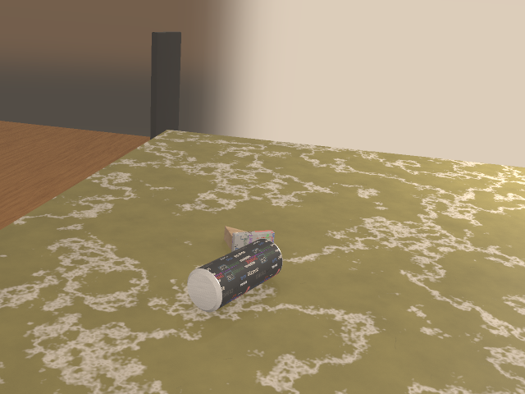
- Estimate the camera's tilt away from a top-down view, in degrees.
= 72
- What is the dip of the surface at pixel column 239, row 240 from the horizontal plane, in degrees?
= 89
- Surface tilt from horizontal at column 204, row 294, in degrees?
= 90
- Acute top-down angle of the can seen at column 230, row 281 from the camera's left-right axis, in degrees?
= 55
